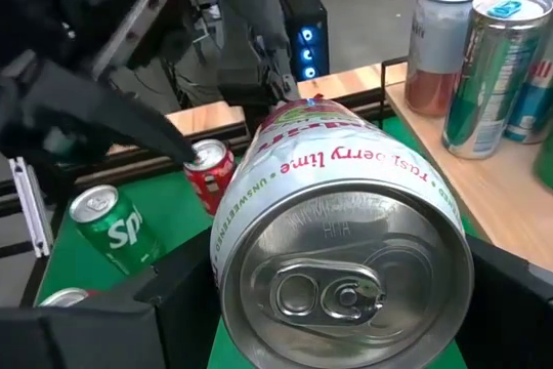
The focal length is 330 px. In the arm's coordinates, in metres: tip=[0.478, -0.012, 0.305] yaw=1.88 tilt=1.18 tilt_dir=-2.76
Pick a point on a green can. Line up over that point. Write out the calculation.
Green can: at (112, 224)
Spot straight below the gripper: (336, 237)
Error right in the image: about -0.259 m
Error up in the image: about 0.171 m
Image right, in the arm's axes = (cos(yaw), sin(yaw)) = (cos(1.88), sin(1.88)) = (-0.304, 0.953)
Image up, in the arm's axes = (-sin(yaw), cos(yaw)) = (-0.953, -0.304)
Move = error right * image right + error up * image up = -0.259 * (-0.304, 0.953) + 0.171 * (-0.953, -0.304) = (-0.084, -0.299) m
Target = tip + move = (0.478, -0.012) + (-0.084, -0.299) = (0.394, -0.311) m
Length of the move = sqrt((-0.084)^2 + (-0.299)^2) = 0.311 m
Lined up to begin with (within 0.02 m)? 0.311 >= 0.02, so no
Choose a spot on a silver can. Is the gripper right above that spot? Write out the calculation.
Silver can: at (341, 257)
Spot straight below the gripper: (336, 237)
Error right in the image: about 0.002 m
Error up in the image: about -0.027 m
Image right, in the arm's axes = (cos(yaw), sin(yaw)) = (cos(1.88), sin(1.88)) = (-0.304, 0.953)
Image up, in the arm's axes = (-sin(yaw), cos(yaw)) = (-0.953, -0.304)
Move = error right * image right + error up * image up = 0.002 * (-0.304, 0.953) + (-0.027) * (-0.953, -0.304) = (0.025, 0.010) m
Target = tip + move = (0.478, -0.012) + (0.025, 0.010) = (0.503, -0.002) m
Length of the move = sqrt(0.025^2 + 0.010^2) = 0.027 m
Lined up (within 0.02 m)? 0.027 >= 0.02, so no
